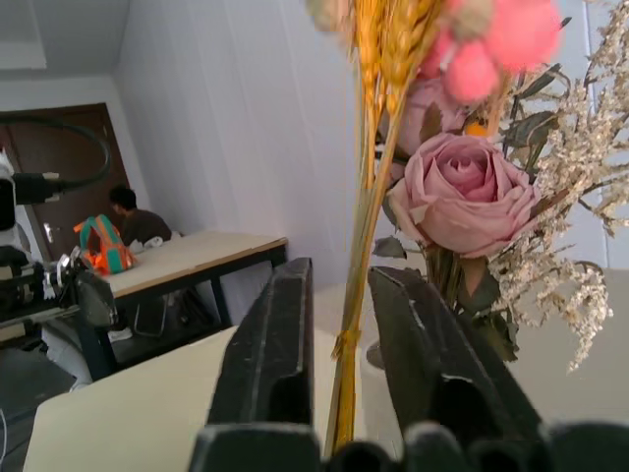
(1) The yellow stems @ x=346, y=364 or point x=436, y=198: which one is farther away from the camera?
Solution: That would be point x=436, y=198.
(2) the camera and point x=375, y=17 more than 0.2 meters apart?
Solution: no
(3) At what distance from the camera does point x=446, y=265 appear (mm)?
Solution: 160 millimeters from the camera.
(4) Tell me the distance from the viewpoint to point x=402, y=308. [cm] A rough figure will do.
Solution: Roughly 8 centimeters.
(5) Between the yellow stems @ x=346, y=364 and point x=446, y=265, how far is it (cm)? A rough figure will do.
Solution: Around 8 centimeters.
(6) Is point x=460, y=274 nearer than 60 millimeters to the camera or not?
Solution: no
